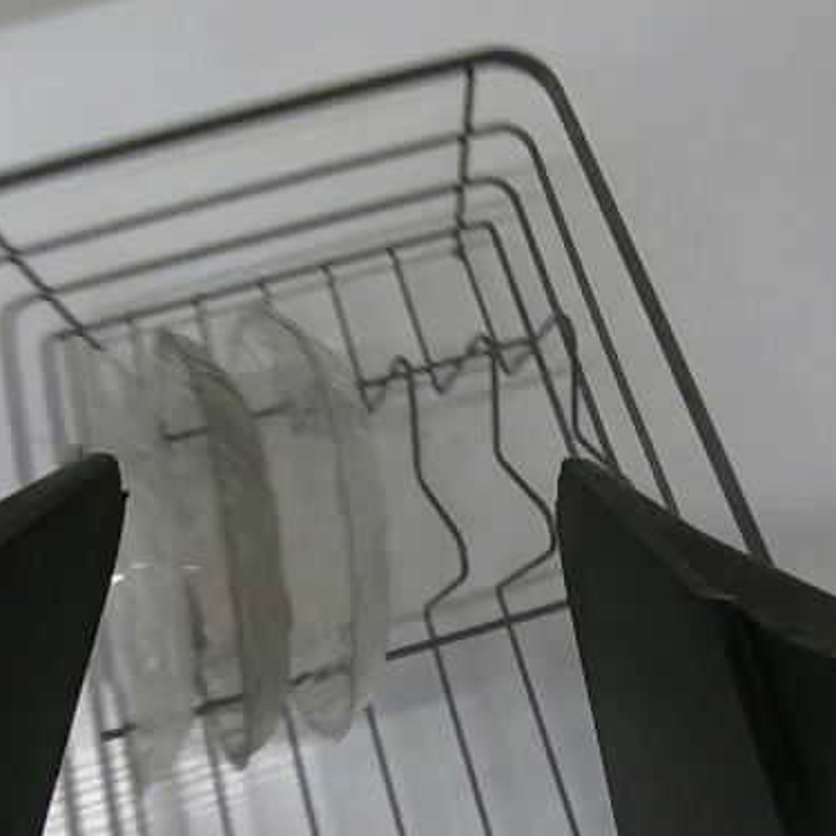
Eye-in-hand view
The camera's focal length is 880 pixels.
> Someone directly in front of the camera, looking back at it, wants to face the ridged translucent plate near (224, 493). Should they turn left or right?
right
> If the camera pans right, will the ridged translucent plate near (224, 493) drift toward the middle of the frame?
no
